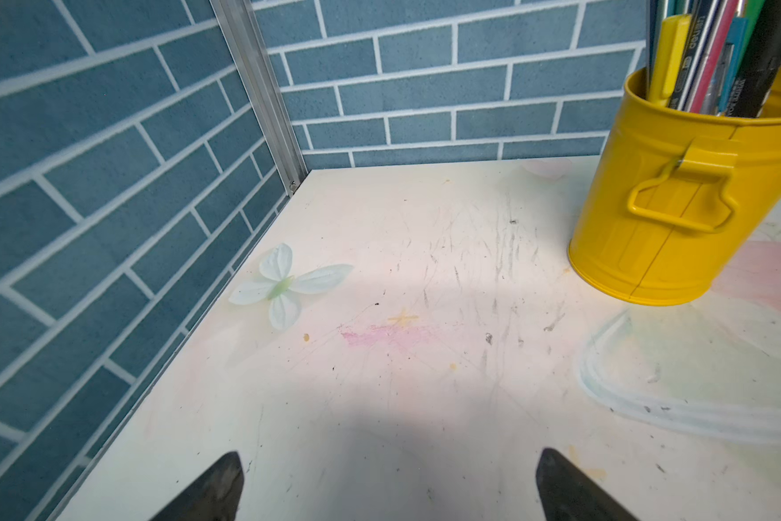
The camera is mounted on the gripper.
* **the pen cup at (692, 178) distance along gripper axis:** 96 millimetres
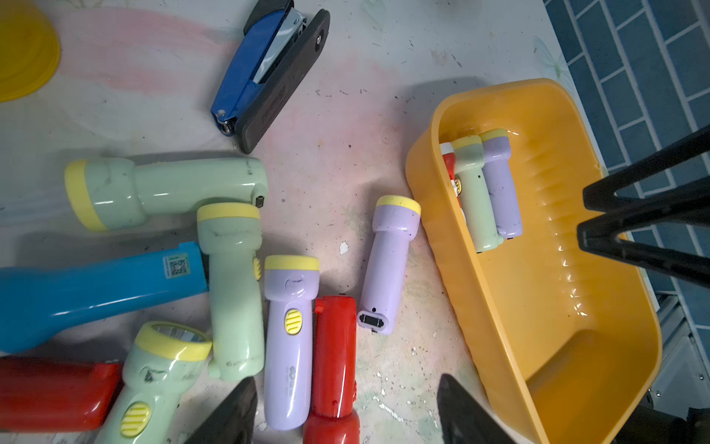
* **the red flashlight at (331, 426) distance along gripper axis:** 46 millimetres
